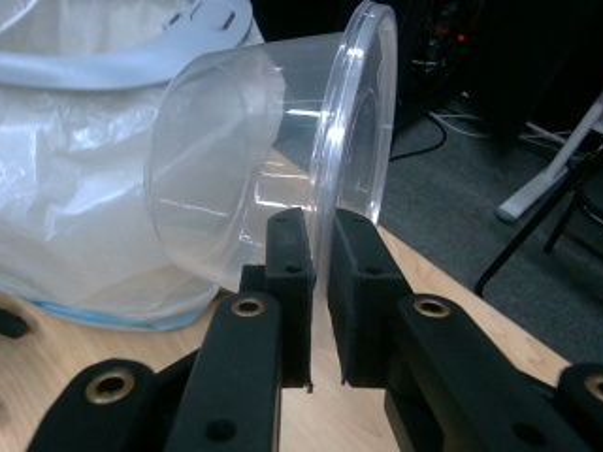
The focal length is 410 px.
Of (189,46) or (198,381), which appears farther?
(189,46)

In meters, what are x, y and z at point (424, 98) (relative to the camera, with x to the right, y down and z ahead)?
(0.534, -0.554, 1.816)

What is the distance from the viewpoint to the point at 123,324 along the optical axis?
0.327 m

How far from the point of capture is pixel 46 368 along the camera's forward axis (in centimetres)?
32.3

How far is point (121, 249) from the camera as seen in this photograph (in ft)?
0.727

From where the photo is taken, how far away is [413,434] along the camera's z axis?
68mm

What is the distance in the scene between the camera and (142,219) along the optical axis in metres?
0.211

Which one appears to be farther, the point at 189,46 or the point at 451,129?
the point at 451,129

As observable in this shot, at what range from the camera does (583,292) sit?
50.51 inches

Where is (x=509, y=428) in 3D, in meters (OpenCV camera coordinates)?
(0.024, 0.023, 0.048)

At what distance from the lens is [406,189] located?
5.037ft

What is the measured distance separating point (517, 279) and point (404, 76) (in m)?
0.778

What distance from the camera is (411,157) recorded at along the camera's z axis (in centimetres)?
168.2

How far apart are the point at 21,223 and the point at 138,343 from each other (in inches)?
7.63

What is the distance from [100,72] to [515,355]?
0.410 metres

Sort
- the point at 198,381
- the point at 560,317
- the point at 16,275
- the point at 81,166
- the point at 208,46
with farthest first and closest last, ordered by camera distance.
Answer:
the point at 560,317
the point at 16,275
the point at 208,46
the point at 81,166
the point at 198,381

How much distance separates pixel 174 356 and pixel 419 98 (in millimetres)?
1685
